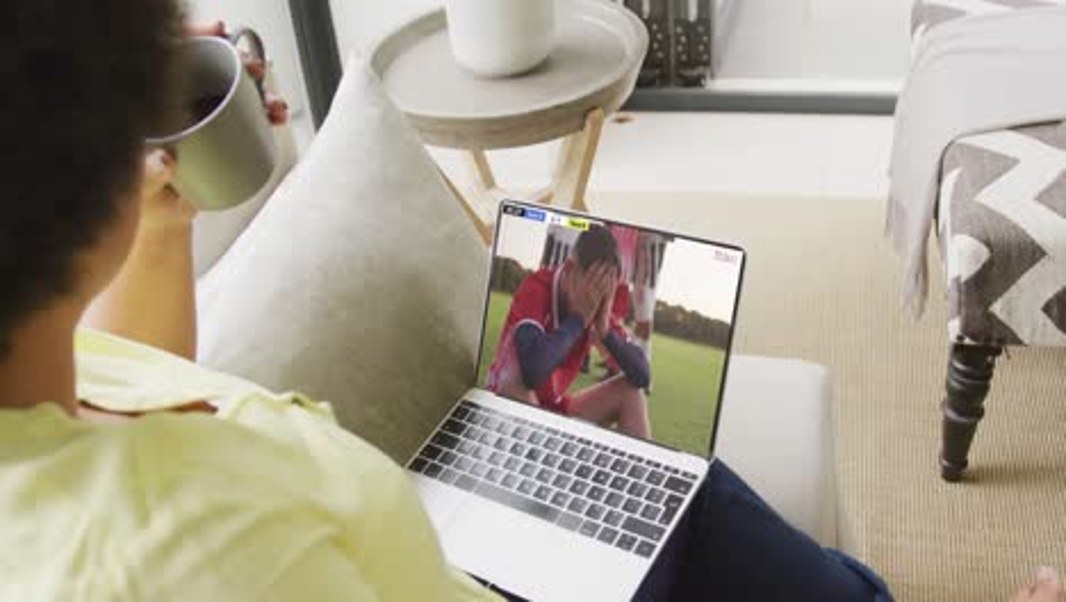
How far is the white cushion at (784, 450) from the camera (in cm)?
114.4
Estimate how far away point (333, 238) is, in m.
0.968
